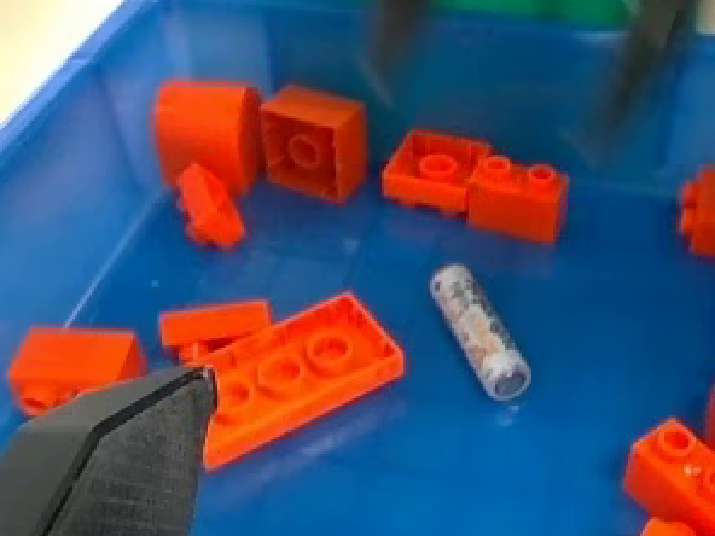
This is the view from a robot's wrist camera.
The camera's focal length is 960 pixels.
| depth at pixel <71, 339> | 26.0 centimeters |
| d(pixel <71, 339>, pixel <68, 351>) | 0.4 centimeters |
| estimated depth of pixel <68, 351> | 25.8 centimeters |
